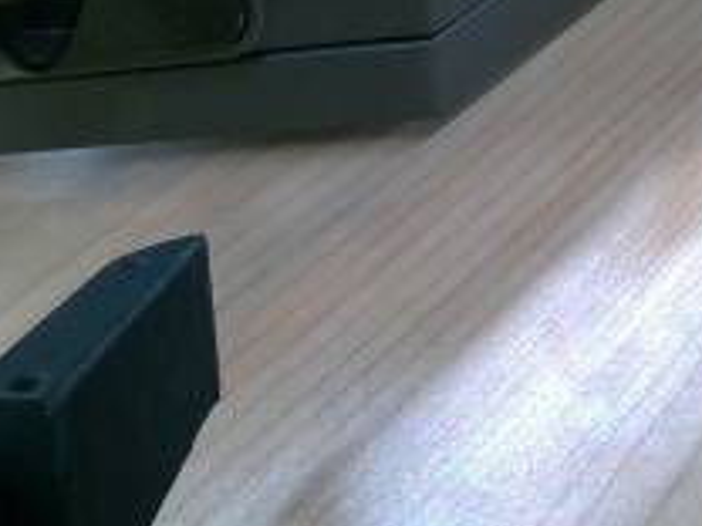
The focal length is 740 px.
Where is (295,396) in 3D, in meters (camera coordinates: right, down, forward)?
(-0.011, 0.027, 0.152)

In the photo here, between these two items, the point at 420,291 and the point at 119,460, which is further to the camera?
the point at 420,291

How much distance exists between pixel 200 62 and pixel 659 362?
0.402 ft

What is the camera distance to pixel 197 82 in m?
0.183

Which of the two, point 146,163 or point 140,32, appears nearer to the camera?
point 140,32

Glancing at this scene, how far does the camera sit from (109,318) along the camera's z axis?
0.080m

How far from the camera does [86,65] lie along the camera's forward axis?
17.7 centimetres

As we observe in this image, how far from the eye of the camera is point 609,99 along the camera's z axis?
0.626 feet

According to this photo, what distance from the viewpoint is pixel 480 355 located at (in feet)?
0.487

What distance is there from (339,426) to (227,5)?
0.296 ft

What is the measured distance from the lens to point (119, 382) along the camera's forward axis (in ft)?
0.258

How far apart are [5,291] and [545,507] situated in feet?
0.465

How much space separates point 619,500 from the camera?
124mm

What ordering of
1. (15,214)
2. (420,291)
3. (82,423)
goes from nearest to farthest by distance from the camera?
(82,423)
(420,291)
(15,214)

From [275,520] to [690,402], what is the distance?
0.079 meters

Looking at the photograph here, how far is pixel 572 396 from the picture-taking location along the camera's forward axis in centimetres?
13.8

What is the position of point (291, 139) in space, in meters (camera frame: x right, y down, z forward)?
(-0.016, -0.035, 0.207)

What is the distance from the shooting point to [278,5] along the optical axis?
0.531 ft

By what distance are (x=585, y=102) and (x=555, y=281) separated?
0.062 meters

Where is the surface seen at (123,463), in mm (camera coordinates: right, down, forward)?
(-23, 21, 80)

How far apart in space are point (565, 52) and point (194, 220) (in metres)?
0.115

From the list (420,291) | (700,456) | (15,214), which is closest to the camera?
(700,456)

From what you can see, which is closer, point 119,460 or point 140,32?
point 119,460
